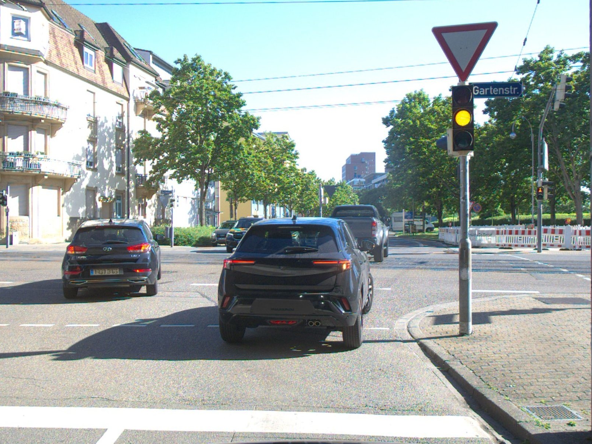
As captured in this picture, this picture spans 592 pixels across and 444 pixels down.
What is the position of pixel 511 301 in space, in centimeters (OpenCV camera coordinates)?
(387, 137, 1080)

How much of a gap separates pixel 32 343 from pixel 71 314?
223 cm

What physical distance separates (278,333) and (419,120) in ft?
141

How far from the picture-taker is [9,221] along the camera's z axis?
3355 centimetres

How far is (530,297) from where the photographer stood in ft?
37.0

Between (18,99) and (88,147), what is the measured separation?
8.13m

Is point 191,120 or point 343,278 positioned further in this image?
point 191,120

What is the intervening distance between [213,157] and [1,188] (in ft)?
49.5

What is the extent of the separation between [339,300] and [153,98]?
40.8 meters

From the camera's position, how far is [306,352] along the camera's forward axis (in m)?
6.79

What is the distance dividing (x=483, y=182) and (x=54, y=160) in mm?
36322

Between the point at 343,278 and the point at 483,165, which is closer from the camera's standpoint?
the point at 343,278

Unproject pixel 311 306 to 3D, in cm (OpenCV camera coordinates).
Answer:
(17, 91, 670)

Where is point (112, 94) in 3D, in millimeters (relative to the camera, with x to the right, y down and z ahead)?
(-14265, -9443, 46267)

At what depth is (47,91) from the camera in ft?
125

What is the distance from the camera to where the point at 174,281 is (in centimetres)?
1428

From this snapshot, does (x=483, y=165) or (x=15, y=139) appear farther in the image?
(x=483, y=165)

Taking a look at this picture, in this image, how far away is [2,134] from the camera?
117 feet

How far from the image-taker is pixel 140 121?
51170mm

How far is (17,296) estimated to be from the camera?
1201 cm

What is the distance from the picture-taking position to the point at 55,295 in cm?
1220

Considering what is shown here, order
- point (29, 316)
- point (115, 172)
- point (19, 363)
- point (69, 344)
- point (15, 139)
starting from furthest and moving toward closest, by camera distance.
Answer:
point (115, 172) > point (15, 139) > point (29, 316) > point (69, 344) > point (19, 363)

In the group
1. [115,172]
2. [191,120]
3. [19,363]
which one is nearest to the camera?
[19,363]
